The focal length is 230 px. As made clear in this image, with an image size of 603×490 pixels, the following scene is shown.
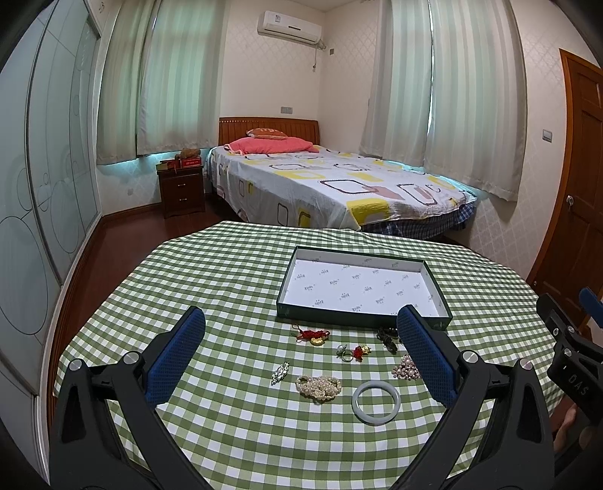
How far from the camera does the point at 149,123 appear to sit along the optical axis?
1.722 m

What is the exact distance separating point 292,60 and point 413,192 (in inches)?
98.00

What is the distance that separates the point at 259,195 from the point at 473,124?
1708 mm

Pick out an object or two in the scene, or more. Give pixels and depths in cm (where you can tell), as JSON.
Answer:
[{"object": "pearl bracelet", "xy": [319, 387]}, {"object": "white bangle", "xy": [376, 401]}, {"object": "bed", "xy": [332, 189], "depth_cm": 94.6}, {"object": "silver brooch", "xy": [280, 373], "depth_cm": 29.6}, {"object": "nightstand", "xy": [183, 190], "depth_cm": 202.0}, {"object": "red-and-gold charm", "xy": [312, 336], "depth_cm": 35.8}]

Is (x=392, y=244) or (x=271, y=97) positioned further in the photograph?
(x=271, y=97)

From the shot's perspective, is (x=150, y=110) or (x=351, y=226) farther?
(x=150, y=110)

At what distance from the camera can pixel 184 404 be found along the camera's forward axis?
22.7cm

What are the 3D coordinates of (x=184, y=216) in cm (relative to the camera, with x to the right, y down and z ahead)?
(-116.0, -26.2, 207.1)

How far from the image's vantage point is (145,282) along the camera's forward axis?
44.4cm

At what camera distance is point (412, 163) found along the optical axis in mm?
1866

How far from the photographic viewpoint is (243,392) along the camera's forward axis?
262mm

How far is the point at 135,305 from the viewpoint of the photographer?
1.230ft

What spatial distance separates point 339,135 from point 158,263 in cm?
272.1

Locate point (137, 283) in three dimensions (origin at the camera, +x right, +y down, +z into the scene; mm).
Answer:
(-384, 93, 437)

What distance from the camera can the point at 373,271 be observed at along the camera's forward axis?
546mm

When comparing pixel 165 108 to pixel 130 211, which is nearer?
pixel 165 108

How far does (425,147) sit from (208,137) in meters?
2.179

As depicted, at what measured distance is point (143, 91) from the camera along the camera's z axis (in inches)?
59.39
